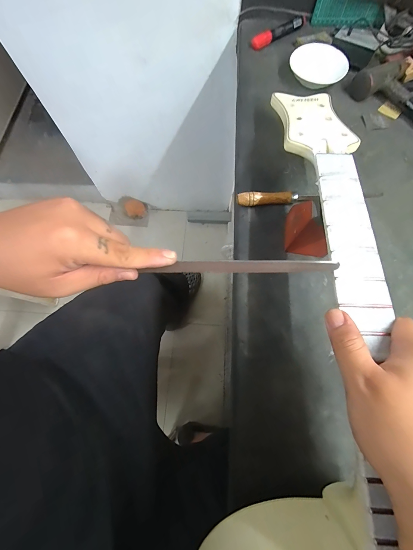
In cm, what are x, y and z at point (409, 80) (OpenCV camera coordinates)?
(38.8, -37.1, 44.8)

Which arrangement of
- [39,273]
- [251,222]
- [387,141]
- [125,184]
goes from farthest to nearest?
[125,184] → [387,141] → [251,222] → [39,273]

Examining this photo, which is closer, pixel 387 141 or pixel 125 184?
pixel 387 141

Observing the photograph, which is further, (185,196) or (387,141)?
(185,196)

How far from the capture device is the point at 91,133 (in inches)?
34.36

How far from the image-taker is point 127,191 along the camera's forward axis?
110.5cm

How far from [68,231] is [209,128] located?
80.4cm

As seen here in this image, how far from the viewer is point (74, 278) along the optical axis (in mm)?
202

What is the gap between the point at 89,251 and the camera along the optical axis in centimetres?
18.8

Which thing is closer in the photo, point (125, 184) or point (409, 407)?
point (409, 407)

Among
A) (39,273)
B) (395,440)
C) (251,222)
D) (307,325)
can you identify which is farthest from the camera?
(251,222)

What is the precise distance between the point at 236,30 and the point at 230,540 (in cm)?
85.5

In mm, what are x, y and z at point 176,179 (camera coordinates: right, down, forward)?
(-135, -422, 1041)

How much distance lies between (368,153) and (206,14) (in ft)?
1.564

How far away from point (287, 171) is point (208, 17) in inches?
17.37

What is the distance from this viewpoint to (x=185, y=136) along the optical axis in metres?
0.836

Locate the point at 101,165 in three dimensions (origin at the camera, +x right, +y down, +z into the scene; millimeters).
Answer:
(-437, -455, 980)

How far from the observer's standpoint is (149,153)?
936 millimetres

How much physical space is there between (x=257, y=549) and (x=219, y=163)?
1031 mm

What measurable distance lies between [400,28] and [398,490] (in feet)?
2.494

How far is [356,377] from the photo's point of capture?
17.2cm

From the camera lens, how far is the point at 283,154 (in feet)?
1.306

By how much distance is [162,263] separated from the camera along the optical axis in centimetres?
21.8
